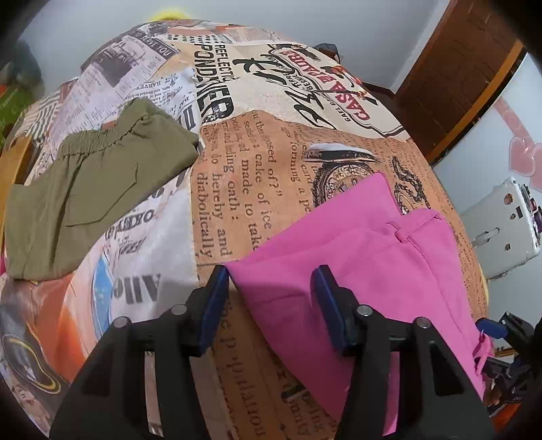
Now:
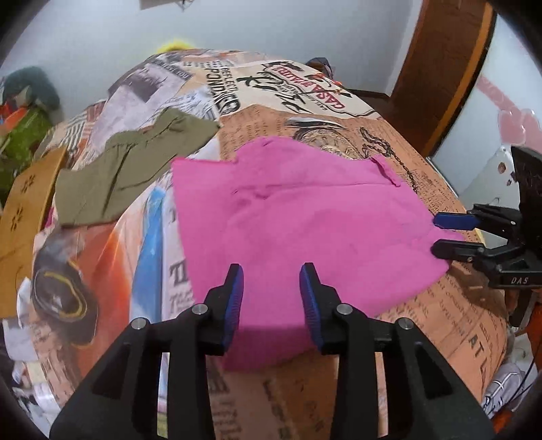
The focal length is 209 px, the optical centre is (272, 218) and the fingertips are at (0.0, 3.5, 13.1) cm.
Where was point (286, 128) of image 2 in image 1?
[304, 163]
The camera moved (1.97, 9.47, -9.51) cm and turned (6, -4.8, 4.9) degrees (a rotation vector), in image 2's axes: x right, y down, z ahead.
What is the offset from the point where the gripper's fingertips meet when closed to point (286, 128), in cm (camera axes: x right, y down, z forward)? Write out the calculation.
In image 1: (304, 163)
Lens distortion: too large to triangulate
Depth ≈ 27.8 cm
Right of the camera ≈ 2.0 cm
Down from the camera ≈ -12.8 cm
Offset = (right, down, depth) - fingertips = (2.0, -12.8, 27.8) - (0.0, 3.5, 13.1) = (2.0, -16.3, 14.7) cm
Between the fingers? no
